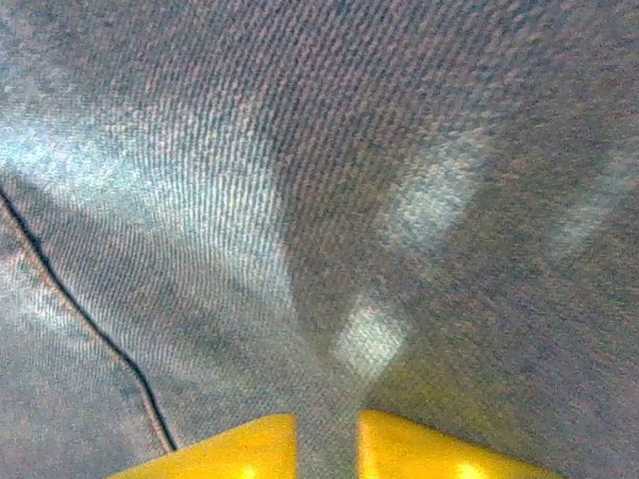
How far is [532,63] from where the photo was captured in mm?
65

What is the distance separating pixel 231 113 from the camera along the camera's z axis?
89mm

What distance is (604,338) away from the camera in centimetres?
7.3

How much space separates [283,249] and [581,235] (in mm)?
52

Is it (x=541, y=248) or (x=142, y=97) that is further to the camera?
(x=142, y=97)

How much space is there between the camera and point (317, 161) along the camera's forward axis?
8.4 centimetres

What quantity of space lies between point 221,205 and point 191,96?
0.071 ft

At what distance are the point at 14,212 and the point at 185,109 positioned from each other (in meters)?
0.072

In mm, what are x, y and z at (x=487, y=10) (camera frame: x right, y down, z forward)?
(23, -31, 65)

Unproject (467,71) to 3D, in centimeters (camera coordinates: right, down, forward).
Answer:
(2.1, -2.4, 6.9)

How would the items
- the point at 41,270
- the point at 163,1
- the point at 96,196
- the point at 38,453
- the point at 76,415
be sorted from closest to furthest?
the point at 163,1 < the point at 96,196 < the point at 41,270 < the point at 76,415 < the point at 38,453

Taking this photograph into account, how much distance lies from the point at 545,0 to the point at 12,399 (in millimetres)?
201

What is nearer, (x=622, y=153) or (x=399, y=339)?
(x=622, y=153)

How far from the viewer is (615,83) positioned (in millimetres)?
62

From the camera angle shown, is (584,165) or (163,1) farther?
(163,1)

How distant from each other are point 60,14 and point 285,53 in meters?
0.054

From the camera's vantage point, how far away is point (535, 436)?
8.4cm

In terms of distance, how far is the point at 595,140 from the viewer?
0.065 metres

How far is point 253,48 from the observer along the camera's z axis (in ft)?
0.269

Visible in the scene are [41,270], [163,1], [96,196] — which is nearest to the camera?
[163,1]

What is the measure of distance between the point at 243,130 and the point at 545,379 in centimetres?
6.9

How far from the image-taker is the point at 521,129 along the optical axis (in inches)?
2.69

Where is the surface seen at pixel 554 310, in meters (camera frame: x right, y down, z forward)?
(0.037, 0.011, 0.075)
